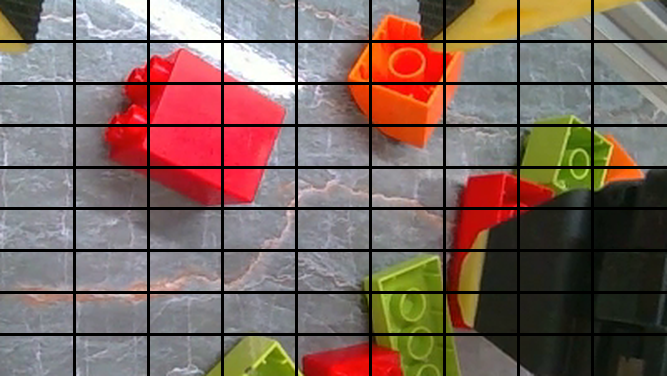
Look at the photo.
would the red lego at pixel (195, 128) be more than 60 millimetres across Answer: no
